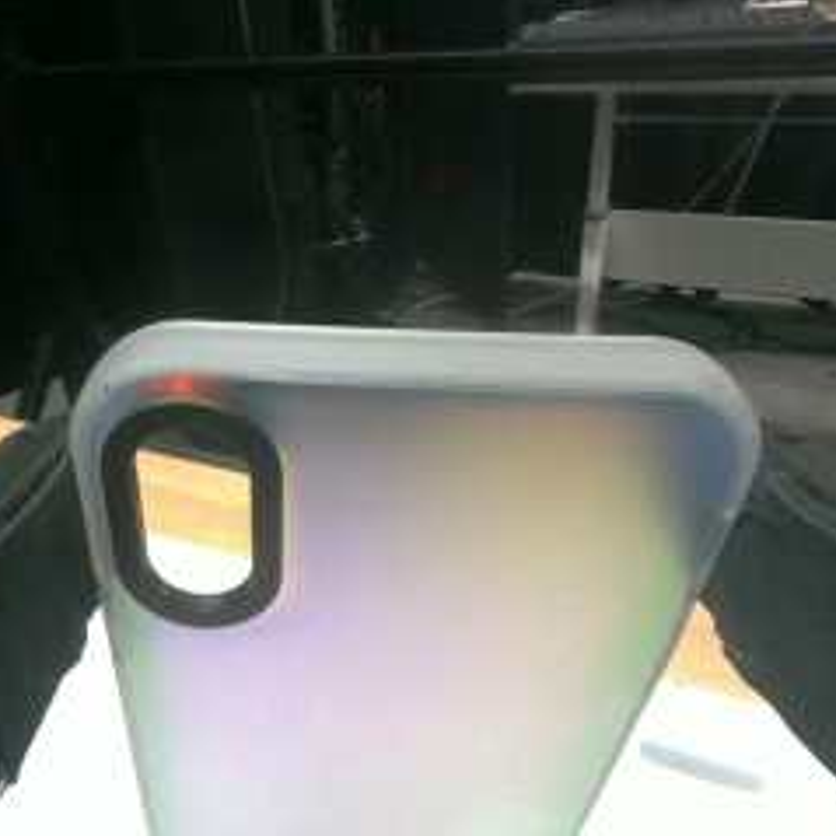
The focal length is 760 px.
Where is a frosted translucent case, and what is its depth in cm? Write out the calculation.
Location: (418, 610)
Endpoints: (99, 578), (704, 578)
Size in the image = 704 - 99 = 605 px
Physical size ≈ 6.3 cm
Distance = focal length * physical size / size in the image = 760 * 6.3 / 605 = 7.9 cm
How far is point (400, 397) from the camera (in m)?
0.068
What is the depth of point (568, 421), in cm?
6.9
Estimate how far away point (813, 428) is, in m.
1.539
